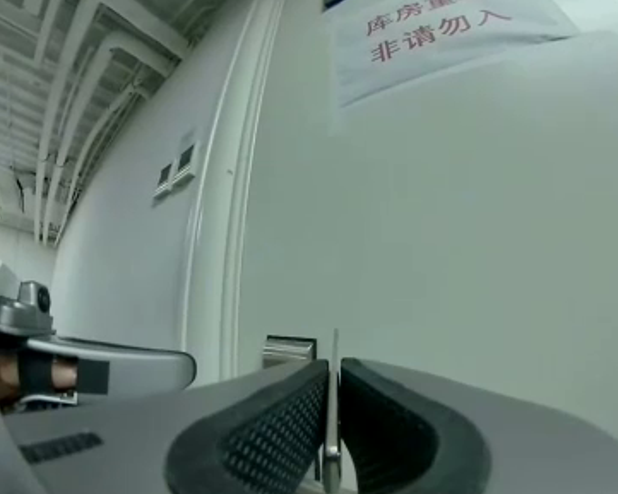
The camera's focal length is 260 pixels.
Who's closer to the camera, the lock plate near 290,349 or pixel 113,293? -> The lock plate near 290,349.
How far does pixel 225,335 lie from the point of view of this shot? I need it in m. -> 0.341 meters.
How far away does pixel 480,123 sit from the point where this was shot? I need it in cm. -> 19.8 centimeters.
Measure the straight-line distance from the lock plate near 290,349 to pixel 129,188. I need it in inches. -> 37.2 inches.
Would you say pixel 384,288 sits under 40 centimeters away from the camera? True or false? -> True.
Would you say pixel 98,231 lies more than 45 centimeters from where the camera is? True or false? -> True.
